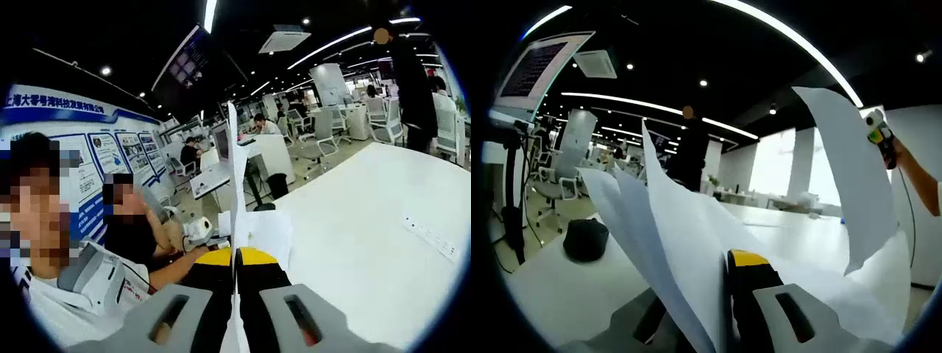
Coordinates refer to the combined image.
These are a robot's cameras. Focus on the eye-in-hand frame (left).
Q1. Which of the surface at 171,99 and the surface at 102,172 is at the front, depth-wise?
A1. surface at 171,99

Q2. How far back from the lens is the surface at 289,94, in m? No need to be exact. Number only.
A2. 4.3

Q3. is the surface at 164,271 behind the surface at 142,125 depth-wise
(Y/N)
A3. N

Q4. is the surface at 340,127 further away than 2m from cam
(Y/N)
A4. Y

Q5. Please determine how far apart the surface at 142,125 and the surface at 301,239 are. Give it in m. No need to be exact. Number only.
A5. 4.3

